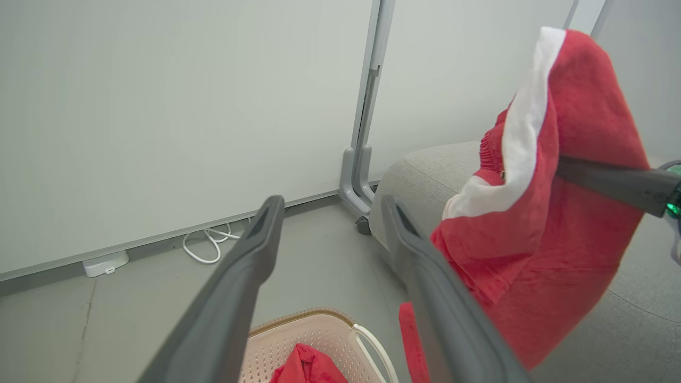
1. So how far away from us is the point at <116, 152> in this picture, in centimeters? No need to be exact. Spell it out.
fifty-two centimetres
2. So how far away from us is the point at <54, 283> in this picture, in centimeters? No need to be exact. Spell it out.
fifty-eight centimetres
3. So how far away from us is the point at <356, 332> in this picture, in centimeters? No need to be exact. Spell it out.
forty-two centimetres
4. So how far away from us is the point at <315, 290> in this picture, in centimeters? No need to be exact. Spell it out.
sixty-six centimetres
